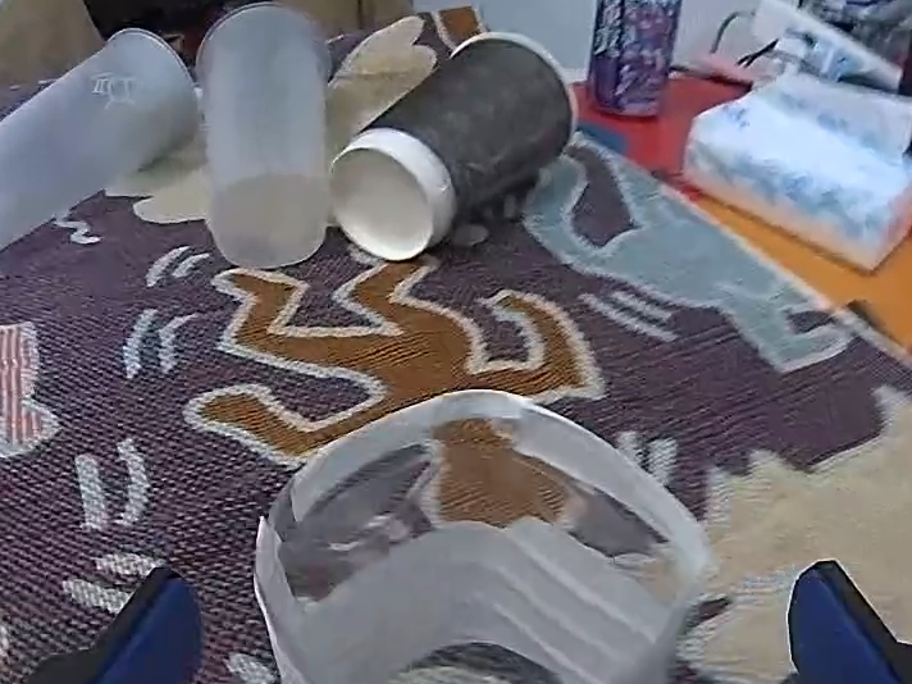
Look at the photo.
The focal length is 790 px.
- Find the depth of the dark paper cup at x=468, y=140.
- 36.6 centimeters
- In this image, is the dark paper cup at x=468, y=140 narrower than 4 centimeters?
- no
